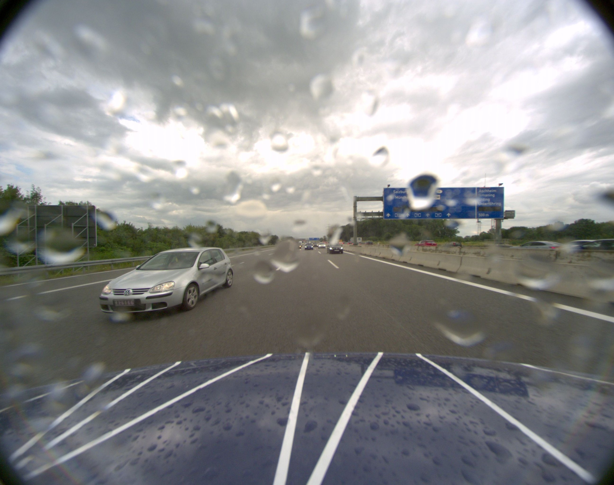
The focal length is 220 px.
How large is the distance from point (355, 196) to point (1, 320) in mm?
40165

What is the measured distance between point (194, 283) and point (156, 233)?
42914mm

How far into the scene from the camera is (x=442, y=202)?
38.6 m

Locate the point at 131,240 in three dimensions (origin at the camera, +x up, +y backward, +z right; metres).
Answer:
(0.71, -32.52, -26.66)

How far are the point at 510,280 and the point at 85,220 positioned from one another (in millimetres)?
24332

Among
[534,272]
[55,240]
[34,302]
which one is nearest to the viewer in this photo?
[534,272]

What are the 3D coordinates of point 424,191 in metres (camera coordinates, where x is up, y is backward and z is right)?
(9.59, -38.61, 20.86)

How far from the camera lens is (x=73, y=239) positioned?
15577mm

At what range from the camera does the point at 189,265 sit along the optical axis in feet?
24.8

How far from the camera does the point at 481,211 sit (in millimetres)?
38591

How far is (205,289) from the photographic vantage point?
5.80m

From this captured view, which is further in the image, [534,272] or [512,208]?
[512,208]

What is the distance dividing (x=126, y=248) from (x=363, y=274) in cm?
3538

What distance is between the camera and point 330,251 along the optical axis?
30.5 m

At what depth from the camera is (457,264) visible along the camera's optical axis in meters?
9.59

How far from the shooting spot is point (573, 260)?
8914 mm

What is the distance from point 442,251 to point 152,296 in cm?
1944

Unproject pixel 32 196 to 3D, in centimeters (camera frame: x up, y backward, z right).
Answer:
(493, -2185, -2791)

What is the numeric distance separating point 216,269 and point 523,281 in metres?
9.37

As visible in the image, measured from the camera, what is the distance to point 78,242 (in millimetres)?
15539

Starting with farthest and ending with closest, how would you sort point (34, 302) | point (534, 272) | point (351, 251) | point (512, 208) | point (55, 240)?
point (512, 208), point (351, 251), point (55, 240), point (34, 302), point (534, 272)

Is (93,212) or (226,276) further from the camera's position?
(93,212)

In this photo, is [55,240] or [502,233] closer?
[55,240]
